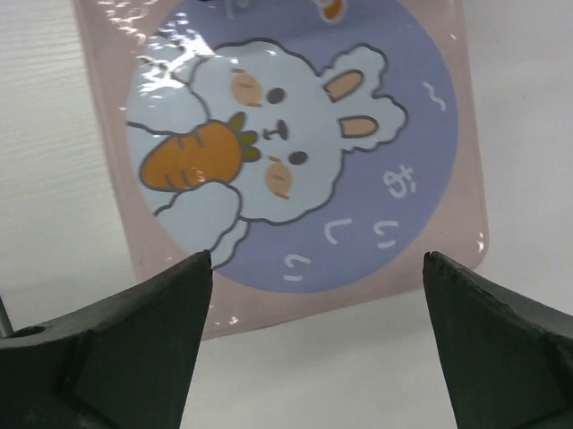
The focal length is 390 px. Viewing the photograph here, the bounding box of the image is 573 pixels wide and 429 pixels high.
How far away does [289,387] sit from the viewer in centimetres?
26.9

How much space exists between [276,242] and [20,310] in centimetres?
16.8

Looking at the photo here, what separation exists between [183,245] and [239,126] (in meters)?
0.063

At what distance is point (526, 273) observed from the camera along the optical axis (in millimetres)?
282

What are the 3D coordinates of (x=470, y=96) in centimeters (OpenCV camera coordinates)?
(12.8, -8.3, 25.8)

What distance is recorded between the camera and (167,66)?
185 millimetres

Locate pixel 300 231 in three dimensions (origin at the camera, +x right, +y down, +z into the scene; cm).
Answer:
(0.7, 0.8, 19.6)

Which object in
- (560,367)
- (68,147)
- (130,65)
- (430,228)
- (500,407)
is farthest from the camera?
(68,147)

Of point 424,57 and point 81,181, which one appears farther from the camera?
point 81,181

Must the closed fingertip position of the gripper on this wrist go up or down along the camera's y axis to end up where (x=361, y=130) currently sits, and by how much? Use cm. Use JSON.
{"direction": "up", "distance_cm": 6.1}

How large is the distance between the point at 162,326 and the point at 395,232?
132 mm

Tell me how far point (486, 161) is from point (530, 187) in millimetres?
43

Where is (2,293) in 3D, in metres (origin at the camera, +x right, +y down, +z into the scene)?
(-0.168, 0.047, 0.243)

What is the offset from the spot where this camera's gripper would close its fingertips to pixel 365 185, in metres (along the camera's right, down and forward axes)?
(0.030, -0.032, 0.049)

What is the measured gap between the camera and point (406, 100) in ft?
0.650

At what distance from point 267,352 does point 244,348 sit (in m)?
0.016

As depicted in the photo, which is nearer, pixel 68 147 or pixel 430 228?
pixel 430 228

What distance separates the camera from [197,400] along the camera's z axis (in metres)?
0.263

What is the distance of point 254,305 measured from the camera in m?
0.194

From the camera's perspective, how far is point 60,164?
0.239 m

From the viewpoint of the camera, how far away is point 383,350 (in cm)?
27.4

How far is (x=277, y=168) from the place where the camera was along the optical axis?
0.635ft

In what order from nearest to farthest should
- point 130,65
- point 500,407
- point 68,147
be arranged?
point 500,407 → point 130,65 → point 68,147

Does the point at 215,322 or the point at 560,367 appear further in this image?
the point at 215,322

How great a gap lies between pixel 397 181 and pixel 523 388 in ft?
0.454

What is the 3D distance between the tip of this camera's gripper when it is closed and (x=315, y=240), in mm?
48

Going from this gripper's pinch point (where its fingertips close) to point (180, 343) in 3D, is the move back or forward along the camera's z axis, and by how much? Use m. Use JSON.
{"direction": "back", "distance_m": 0.031}
